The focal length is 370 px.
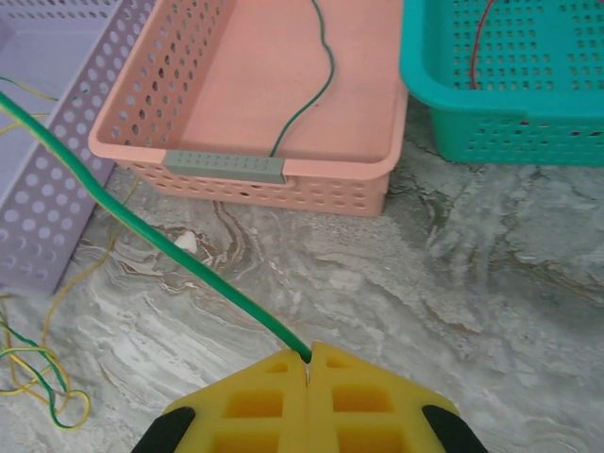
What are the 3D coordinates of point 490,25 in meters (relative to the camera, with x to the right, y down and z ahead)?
(0.173, -0.187, 0.337)

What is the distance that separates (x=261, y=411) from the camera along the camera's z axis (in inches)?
2.88

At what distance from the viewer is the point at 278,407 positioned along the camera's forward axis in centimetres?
7.2

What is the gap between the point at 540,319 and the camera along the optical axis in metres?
0.23

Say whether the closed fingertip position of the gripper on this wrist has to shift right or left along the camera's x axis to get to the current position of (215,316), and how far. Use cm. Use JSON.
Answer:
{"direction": "left", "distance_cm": 6.6}

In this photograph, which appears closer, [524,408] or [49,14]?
[524,408]

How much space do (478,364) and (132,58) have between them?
0.33 metres

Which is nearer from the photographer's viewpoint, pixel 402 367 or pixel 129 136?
pixel 402 367

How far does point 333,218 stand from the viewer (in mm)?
288

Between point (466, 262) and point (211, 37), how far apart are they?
324 millimetres

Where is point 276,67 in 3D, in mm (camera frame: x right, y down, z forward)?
(-27, -157, 361)

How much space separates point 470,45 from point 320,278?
0.829 feet

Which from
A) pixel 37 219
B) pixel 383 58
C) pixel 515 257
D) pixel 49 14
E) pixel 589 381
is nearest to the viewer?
pixel 589 381

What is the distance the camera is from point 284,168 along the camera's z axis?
0.21 metres

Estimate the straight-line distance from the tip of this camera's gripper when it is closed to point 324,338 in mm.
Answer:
164

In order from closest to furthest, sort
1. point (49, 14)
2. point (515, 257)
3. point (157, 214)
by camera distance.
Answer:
point (515, 257), point (157, 214), point (49, 14)

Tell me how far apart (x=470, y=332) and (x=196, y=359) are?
187 mm

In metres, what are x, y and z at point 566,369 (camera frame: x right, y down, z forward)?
(0.159, 0.086, 0.220)

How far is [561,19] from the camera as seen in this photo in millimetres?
325

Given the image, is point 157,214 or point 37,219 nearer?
point 37,219

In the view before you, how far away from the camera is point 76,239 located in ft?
1.03

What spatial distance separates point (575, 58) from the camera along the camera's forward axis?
305mm

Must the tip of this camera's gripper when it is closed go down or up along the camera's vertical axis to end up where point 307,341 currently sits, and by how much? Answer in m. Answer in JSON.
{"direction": "down", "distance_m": 0.043}

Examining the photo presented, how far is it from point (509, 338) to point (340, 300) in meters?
0.11

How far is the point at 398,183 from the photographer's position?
29.0 centimetres

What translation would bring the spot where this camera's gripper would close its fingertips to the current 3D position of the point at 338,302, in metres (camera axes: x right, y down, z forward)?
(0.024, 0.018, 0.167)

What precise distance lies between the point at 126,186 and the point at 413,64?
0.872 feet
